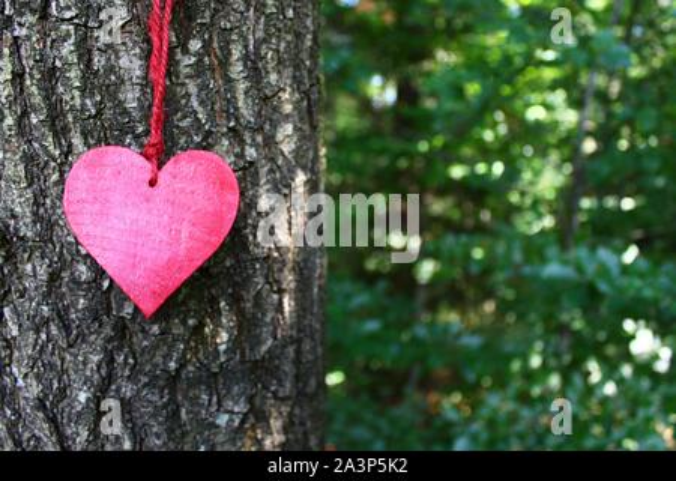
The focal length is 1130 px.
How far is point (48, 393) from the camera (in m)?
0.546
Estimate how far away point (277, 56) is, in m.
0.551
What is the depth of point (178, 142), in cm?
53.4
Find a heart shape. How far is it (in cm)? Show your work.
Location: (150, 217)
Endpoints: (66, 214), (233, 220)
Apparent size = √((233 - 66)² + (220 - 214)²) = 167 px
Real size ≈ 7.7 cm
Distance = focal length × real size / apparent size = 1130 × 7.7 / 167 = 52.1 cm
